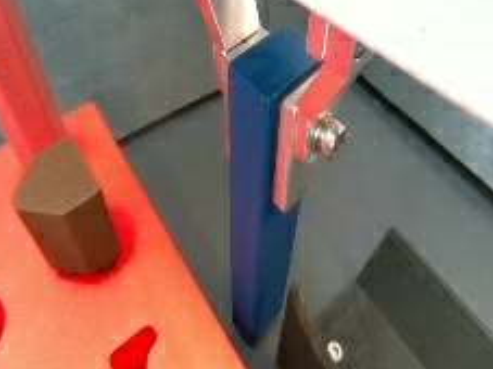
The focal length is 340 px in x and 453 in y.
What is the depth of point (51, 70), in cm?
29.1
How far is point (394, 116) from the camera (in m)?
0.35
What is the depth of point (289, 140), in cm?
12.3
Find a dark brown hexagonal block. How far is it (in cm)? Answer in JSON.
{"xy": [59, 200], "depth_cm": 16.4}
